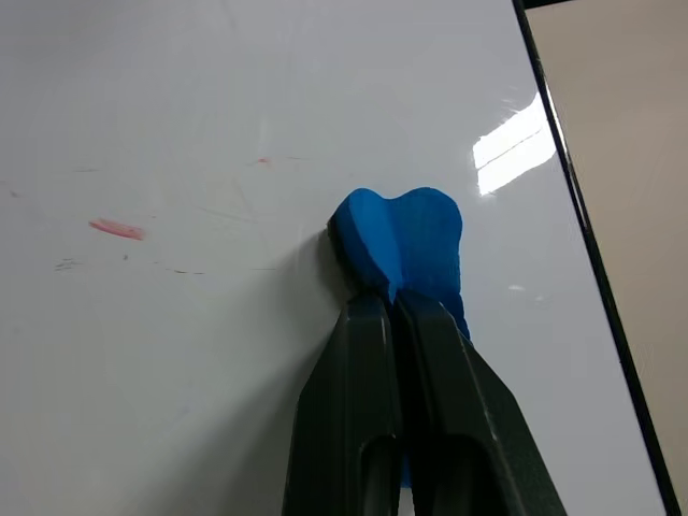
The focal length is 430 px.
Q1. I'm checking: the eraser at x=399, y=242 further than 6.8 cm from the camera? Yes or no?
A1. yes

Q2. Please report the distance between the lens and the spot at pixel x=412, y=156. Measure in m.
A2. 0.131 m

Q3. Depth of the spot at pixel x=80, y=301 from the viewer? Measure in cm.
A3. 9.1 cm

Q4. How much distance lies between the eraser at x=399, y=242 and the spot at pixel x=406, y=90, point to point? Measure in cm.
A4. 6.2 cm

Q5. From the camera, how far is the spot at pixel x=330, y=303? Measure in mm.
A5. 107 mm

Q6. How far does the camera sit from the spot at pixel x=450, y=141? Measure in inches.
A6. 5.4 in

